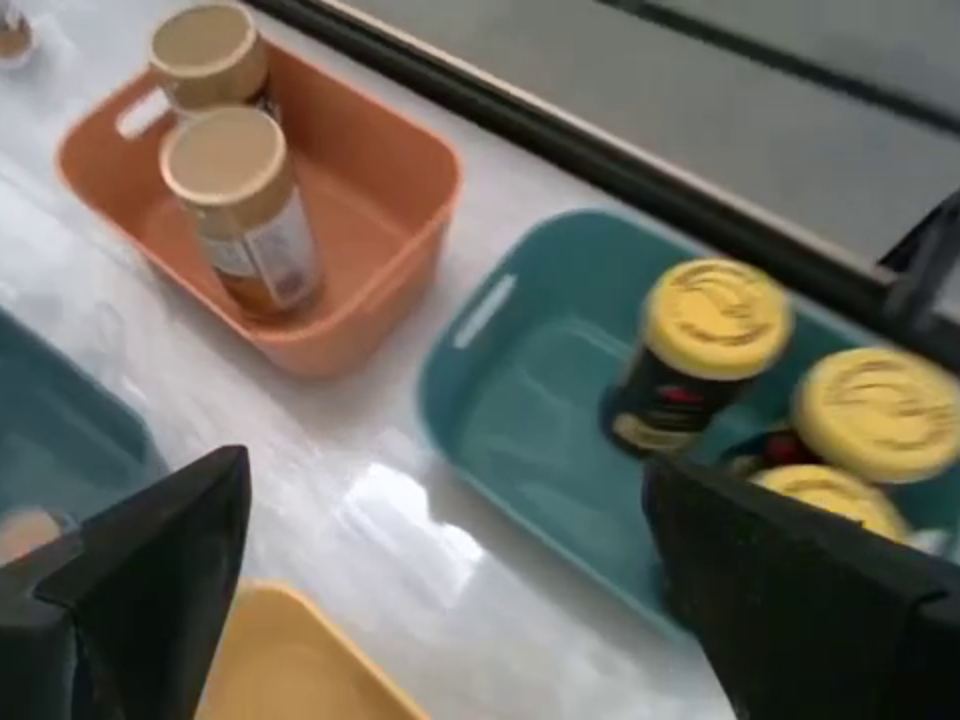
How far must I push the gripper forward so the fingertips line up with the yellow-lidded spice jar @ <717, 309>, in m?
~0.143 metres
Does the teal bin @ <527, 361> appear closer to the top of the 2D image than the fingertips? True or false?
True
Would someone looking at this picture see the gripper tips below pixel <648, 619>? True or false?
False
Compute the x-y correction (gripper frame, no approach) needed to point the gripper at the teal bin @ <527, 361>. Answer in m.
Right by 0.066 metres, down by 0.069 metres
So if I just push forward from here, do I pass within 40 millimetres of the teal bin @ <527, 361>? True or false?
False
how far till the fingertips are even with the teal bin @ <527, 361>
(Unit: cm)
~24.2 centimetres
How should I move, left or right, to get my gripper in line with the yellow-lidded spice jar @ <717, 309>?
Right
